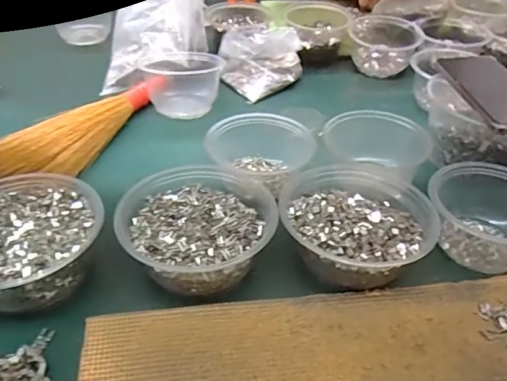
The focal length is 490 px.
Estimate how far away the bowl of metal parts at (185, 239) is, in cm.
44.1
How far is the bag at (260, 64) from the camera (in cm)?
74.3
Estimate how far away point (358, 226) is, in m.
0.431
